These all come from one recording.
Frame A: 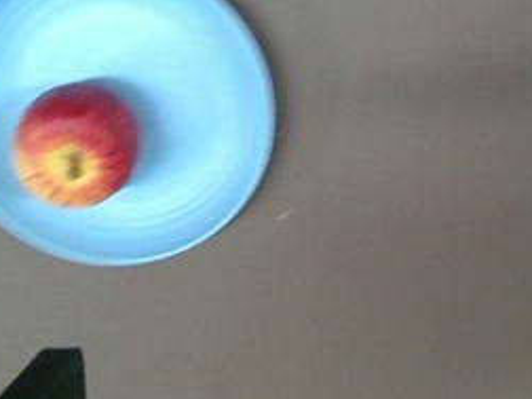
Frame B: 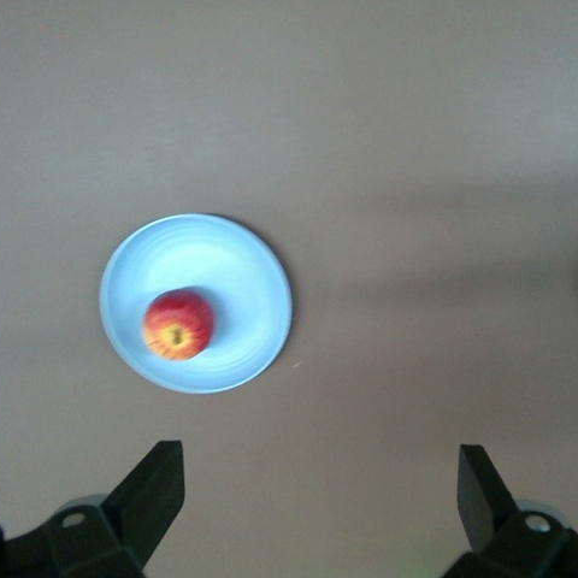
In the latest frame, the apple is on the left.
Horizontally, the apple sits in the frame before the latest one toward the left.
